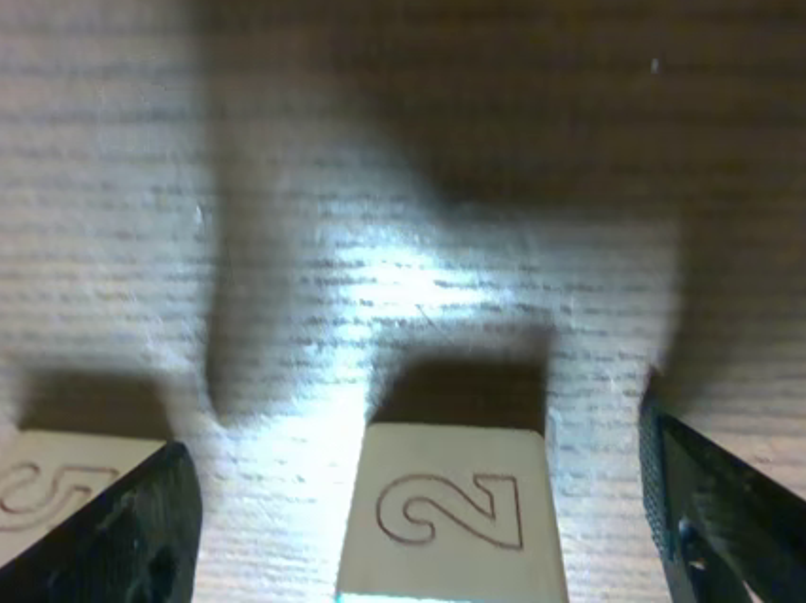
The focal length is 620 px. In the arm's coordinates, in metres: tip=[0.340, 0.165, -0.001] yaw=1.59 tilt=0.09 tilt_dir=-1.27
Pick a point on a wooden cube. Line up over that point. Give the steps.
Wooden cube: pixel (453, 535)
Going straight down, the gripper lands at: (401, 485)
Error right in the picture ≈ 0.008 m
Error up in the picture ≈ 0.002 m
Picture right, in the arm's axes = (cos(yaw), sin(yaw)) = (cos(1.59), sin(1.59)) = (-0.019, 1.000)
Picture up, in the arm's axes = (-sin(yaw), cos(yaw)) = (-1.000, -0.019)
Move = error right × picture right + error up × picture up = 0.008 × (-0.019, 1.000) + 0.002 × (-1.000, -0.019) = (-0.002, 0.008) m
Target = tip + move = (0.340, 0.165) + (-0.002, 0.008) = (0.338, 0.173) m
Distance to move = √((-0.002)² + 0.008²) = 0.008 m
Lined up already (within 0.02 m)? 0.008 < 0.02, so yes
